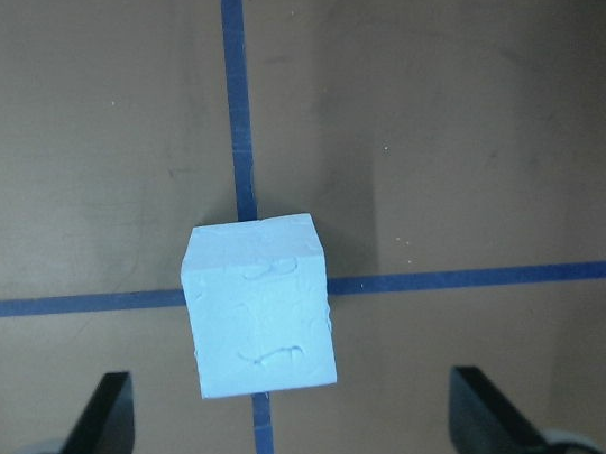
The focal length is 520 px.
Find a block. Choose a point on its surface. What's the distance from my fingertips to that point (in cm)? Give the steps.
Where the fingertips would meet: at (288, 381), depth ≈ 16.0 cm
Block: at (255, 274), depth ≈ 21.3 cm
Ahead = object depth - fingertip depth = 21.3 - 16.0 = 5.3 cm
Right of the fingertips ≈ -0.9 cm
Down from the fingertips ≈ -2.5 cm
Straight-line distance = sqrt(ahead^2 + right^2 + down^2) = sqrt(5.3^2 + (-0.9)^2 + (-2.5)^2) = 5.9 cm
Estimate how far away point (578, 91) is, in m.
0.25
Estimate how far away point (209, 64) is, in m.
0.25
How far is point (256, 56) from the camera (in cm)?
24.8
